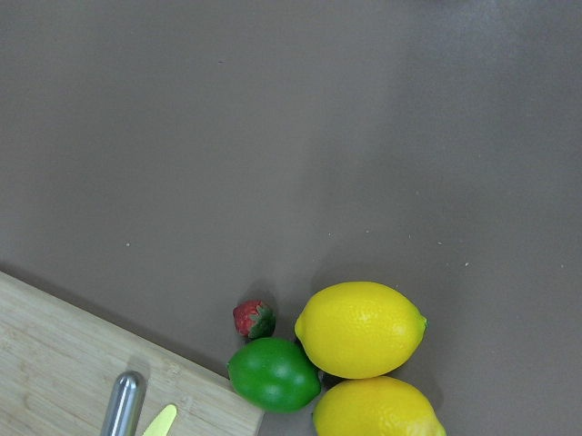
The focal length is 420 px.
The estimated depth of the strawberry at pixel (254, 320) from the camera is 33 cm.
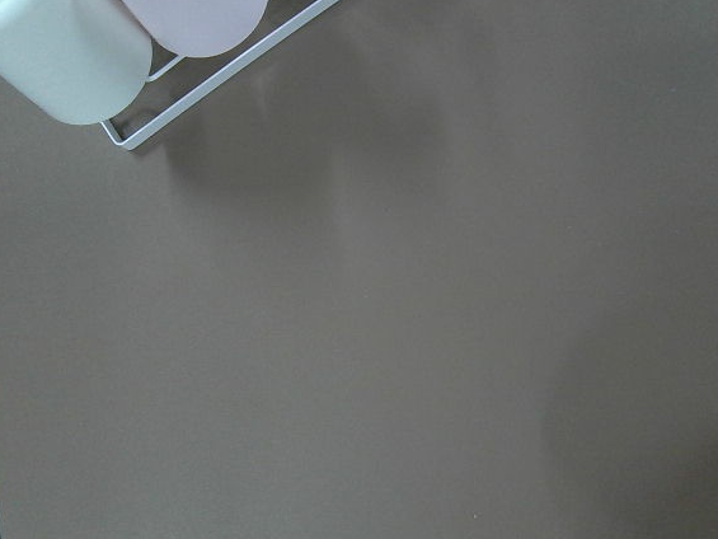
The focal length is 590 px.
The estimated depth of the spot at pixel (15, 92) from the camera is 42 cm.
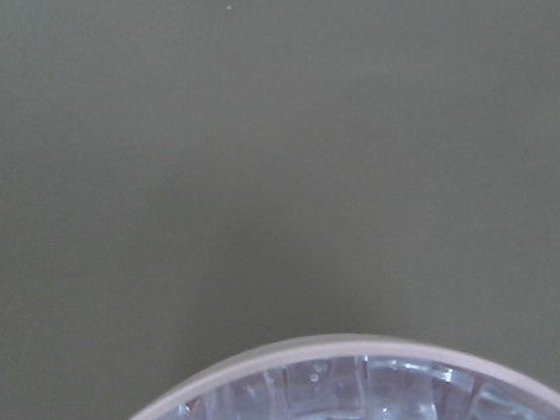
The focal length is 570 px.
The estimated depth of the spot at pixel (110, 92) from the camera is 23 cm.
